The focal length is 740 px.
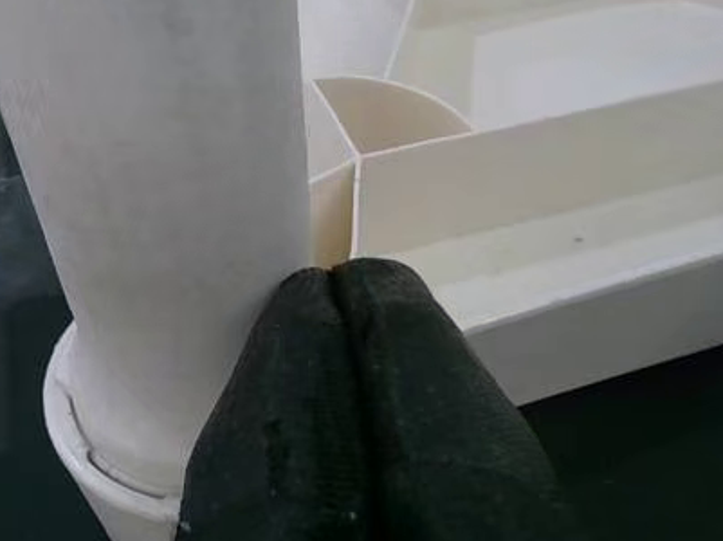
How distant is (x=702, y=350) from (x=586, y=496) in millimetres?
54

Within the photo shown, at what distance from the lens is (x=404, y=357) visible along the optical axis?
0.071m

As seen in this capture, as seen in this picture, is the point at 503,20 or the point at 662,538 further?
the point at 503,20

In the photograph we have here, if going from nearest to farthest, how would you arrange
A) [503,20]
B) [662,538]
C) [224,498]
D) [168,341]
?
[224,498]
[168,341]
[662,538]
[503,20]

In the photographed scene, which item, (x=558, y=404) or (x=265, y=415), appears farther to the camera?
(x=558, y=404)

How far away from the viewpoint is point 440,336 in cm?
7.5

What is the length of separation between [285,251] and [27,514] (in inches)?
4.52

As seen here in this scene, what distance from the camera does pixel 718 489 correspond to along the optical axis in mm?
178

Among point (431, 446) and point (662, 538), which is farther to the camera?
point (662, 538)

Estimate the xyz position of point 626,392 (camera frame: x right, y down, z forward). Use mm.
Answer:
(64, 29, 191)

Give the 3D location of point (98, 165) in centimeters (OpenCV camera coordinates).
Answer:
(-2.9, -1.1, 7.8)

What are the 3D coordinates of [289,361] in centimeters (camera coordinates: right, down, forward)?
(-0.7, 0.8, 6.9)

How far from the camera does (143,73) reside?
72 millimetres

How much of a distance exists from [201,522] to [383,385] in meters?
0.020

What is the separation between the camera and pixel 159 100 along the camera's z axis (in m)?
0.075

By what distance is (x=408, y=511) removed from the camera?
6.0 cm

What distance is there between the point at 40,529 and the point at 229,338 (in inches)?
4.01

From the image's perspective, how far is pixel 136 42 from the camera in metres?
0.070

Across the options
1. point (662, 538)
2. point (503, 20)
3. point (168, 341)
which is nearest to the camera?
point (168, 341)

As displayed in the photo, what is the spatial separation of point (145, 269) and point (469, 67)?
198 millimetres

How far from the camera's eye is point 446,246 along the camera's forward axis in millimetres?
203

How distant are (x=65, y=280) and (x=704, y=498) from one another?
14.9 centimetres

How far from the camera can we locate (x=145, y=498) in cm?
12.3
